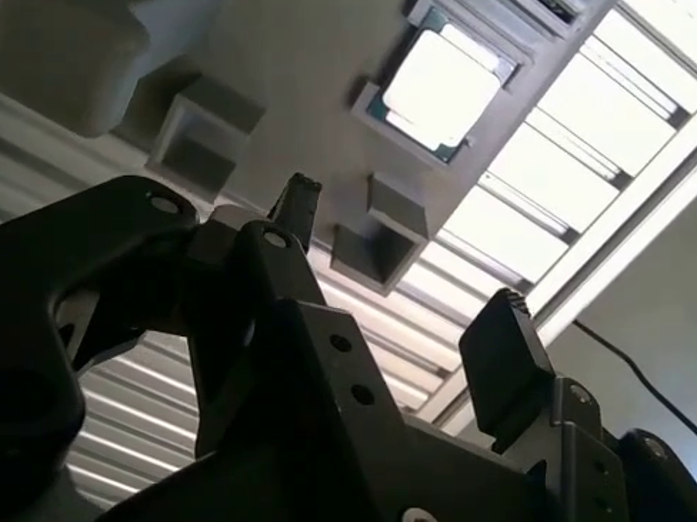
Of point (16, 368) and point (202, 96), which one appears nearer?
point (16, 368)

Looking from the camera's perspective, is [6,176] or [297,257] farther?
[6,176]

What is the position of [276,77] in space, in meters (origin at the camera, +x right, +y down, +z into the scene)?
(-0.033, -0.085, 0.266)

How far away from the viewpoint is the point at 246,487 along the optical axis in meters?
0.069

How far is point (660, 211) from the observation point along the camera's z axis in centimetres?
29.6

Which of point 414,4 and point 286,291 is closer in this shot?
point 286,291

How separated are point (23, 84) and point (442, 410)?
0.310m

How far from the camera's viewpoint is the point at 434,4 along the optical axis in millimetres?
240

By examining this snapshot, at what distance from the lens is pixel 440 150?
26.9 centimetres

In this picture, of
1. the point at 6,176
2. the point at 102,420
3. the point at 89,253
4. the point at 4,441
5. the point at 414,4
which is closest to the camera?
the point at 4,441

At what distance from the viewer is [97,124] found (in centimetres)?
14.1

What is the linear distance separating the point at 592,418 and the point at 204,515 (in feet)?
0.258

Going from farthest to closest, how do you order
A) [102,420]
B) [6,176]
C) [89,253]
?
[102,420], [6,176], [89,253]

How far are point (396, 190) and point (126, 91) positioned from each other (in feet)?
0.550

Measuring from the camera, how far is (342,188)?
11.52 inches

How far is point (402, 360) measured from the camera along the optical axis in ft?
1.169

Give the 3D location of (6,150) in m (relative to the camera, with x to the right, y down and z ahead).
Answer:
(-0.173, -0.056, 0.297)

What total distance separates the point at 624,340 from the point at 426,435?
147.2cm

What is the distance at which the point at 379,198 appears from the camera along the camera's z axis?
27.1 cm

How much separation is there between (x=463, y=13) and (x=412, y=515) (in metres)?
0.228

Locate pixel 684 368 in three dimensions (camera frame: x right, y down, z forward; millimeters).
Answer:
(883, 283, 1413)

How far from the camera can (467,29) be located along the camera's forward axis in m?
0.244

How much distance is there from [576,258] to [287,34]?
0.195m
